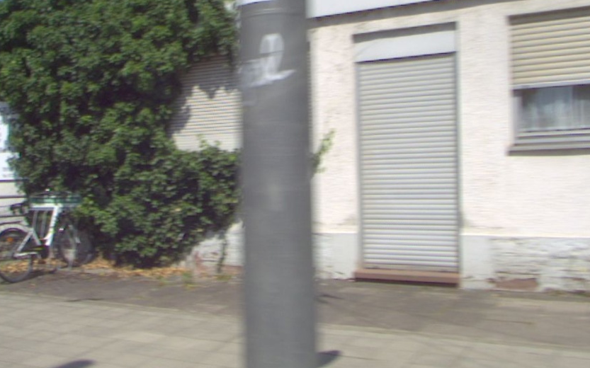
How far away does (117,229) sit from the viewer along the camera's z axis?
9.19 meters

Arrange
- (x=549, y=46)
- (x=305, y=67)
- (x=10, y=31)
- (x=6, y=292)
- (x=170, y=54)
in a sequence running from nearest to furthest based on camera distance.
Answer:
(x=305, y=67), (x=549, y=46), (x=6, y=292), (x=170, y=54), (x=10, y=31)

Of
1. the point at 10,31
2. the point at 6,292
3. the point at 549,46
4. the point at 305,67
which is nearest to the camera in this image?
the point at 305,67

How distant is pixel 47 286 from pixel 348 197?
3.76 m

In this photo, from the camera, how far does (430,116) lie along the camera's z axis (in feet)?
25.9

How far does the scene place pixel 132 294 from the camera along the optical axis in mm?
7710

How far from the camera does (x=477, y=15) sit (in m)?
7.59

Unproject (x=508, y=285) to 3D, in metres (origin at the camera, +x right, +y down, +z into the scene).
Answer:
(2.17, 1.00, 7.50)

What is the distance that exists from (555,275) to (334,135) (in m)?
2.73

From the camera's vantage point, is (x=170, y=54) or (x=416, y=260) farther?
(x=170, y=54)

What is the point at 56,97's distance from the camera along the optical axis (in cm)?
923

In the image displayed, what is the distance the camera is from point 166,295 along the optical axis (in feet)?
24.9

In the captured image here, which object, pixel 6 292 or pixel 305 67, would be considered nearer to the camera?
pixel 305 67

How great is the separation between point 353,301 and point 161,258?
3140 millimetres

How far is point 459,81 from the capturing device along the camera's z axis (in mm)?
7734

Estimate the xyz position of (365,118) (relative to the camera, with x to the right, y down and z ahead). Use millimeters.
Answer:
(797, -729, 8185)

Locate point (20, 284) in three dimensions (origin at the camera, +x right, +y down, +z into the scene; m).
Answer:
(-3.42, 1.20, 8.32)

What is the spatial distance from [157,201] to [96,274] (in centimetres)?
122

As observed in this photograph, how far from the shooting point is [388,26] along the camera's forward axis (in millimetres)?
7969

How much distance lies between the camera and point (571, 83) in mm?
7294

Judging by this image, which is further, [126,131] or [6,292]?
[126,131]

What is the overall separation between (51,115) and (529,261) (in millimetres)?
6319

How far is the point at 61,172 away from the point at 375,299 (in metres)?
5.06
